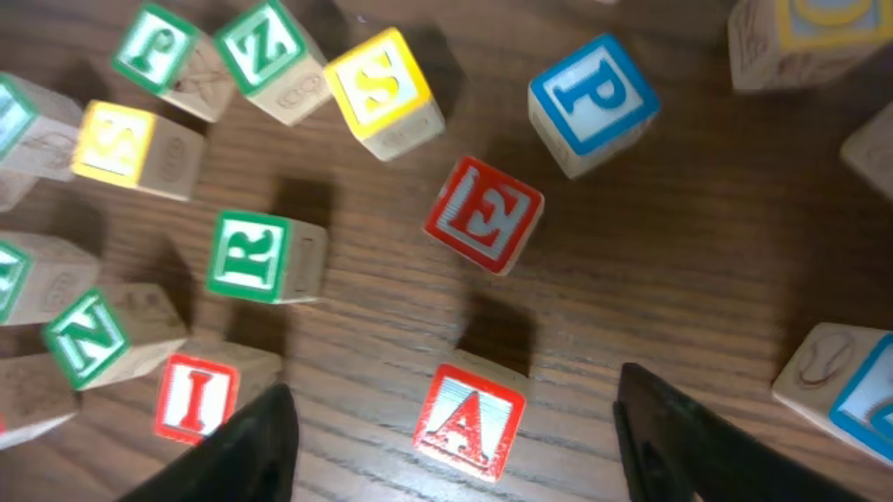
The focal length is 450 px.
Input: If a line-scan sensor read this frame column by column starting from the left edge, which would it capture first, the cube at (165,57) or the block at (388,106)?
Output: the cube
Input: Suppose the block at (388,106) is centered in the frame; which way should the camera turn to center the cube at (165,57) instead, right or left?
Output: left
